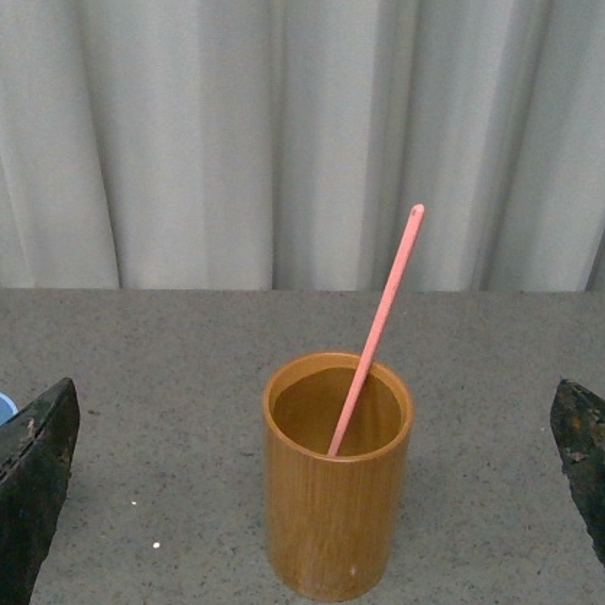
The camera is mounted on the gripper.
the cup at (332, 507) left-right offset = Right 0.030 m.
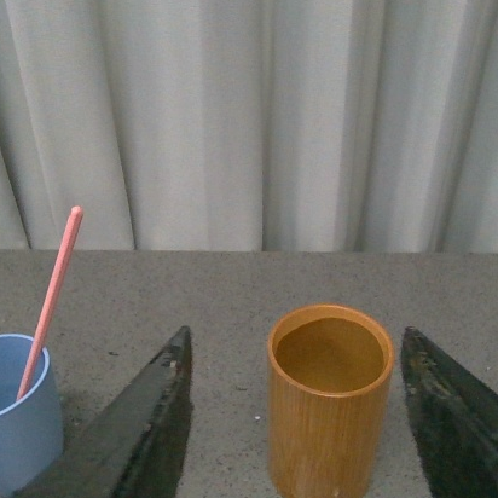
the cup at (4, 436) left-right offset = Left 0.156 m.
